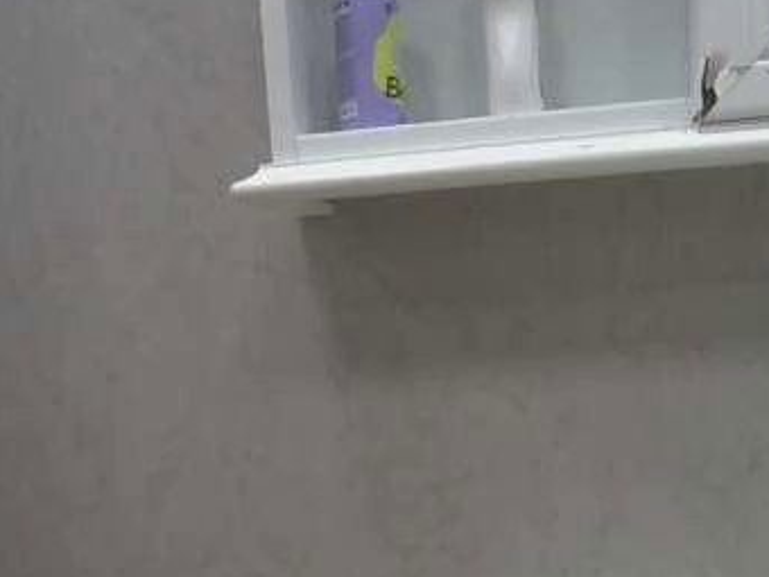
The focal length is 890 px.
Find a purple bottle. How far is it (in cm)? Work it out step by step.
Position in the image: (369, 26)
Endpoints: (338, 38), (399, 35)
Size in pixels = √((399 - 338)² + (38 - 35)²) = 61 px
True size ≈ 4.1 cm
Depth = focal length · true size / size in pixels = 890 · 4.1 / 61 = 59.8 cm
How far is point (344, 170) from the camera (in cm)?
55.8
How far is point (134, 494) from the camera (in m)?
0.753
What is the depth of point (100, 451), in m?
0.753
